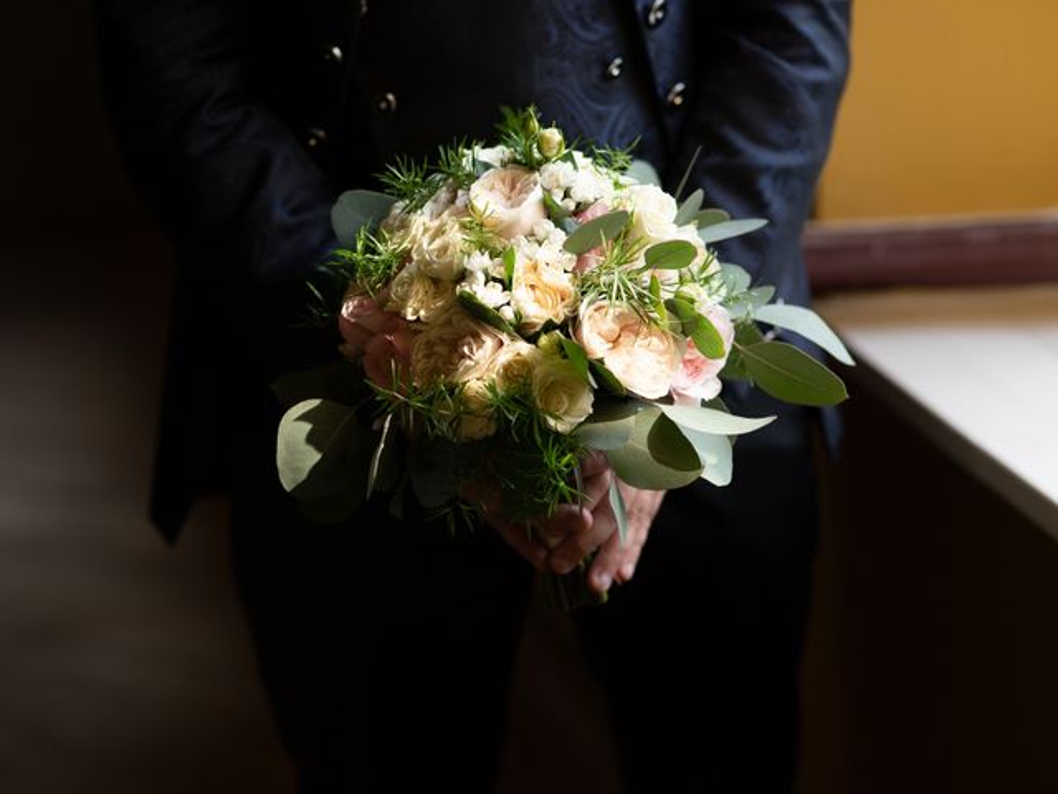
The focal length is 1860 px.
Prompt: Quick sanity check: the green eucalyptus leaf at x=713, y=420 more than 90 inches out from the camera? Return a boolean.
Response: False

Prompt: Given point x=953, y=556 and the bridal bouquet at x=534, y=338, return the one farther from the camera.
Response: Point x=953, y=556

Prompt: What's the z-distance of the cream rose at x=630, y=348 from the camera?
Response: 110.7 centimeters

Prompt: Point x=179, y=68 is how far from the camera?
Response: 137.9 centimeters

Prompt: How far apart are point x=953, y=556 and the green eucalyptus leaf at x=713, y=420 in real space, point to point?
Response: 64.6 centimeters

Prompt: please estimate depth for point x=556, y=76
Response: 135.3 centimeters

